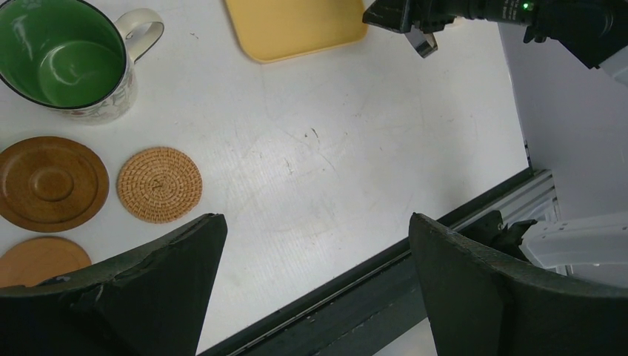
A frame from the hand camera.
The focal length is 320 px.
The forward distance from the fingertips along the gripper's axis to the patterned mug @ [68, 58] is 0.260 m.
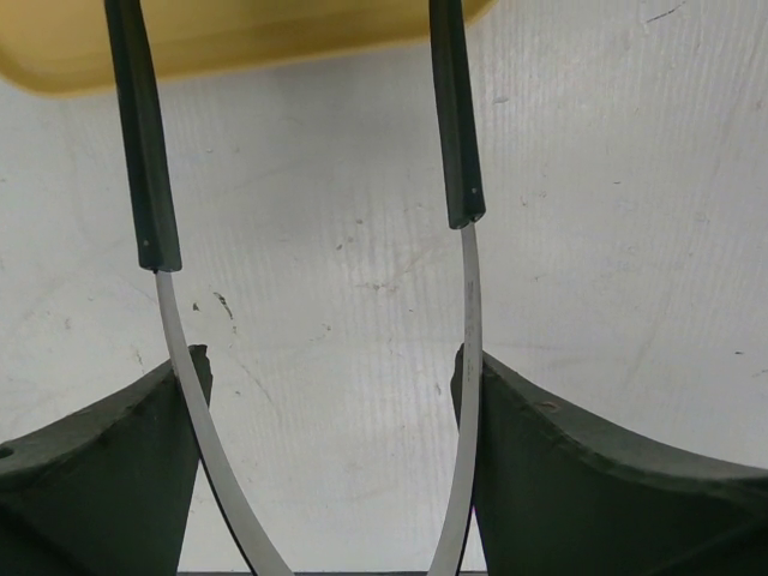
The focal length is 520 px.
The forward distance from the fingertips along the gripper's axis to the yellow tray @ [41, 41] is 0.139 m.
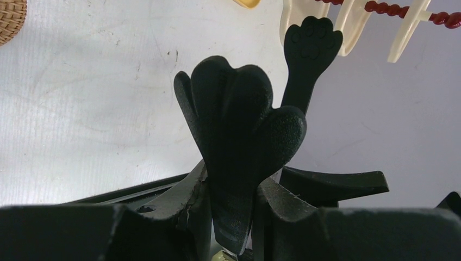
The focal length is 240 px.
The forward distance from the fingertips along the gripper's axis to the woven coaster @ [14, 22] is 0.127 m.
